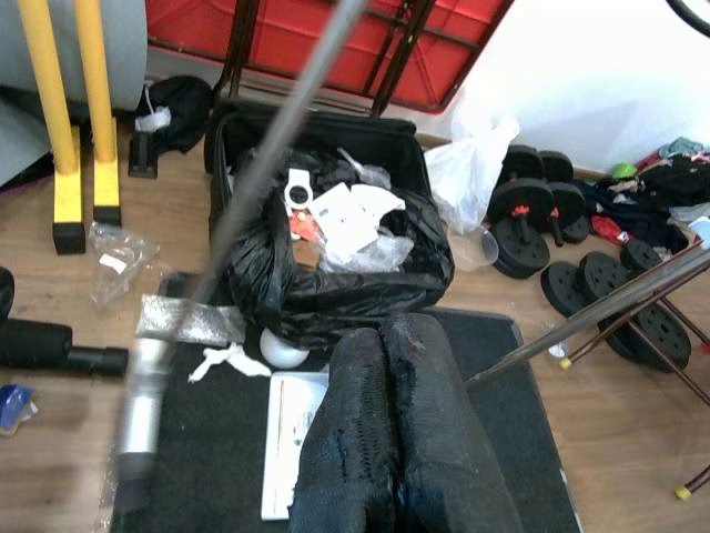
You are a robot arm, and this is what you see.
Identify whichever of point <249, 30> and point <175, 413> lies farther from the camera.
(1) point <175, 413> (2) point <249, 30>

2

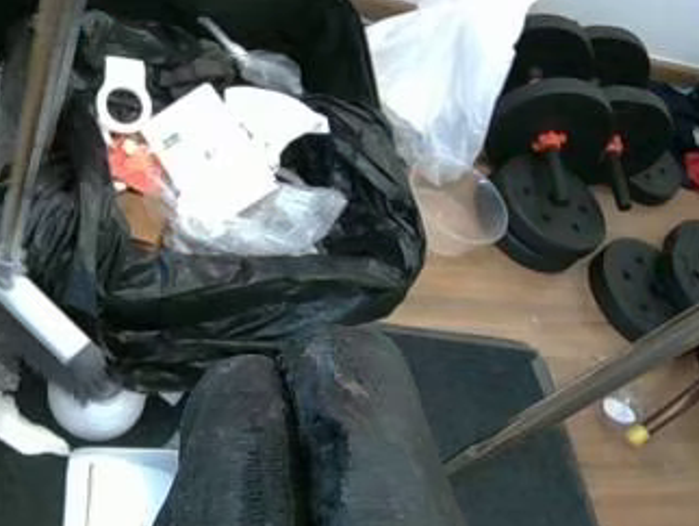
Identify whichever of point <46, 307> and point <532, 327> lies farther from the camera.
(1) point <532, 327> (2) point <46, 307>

1

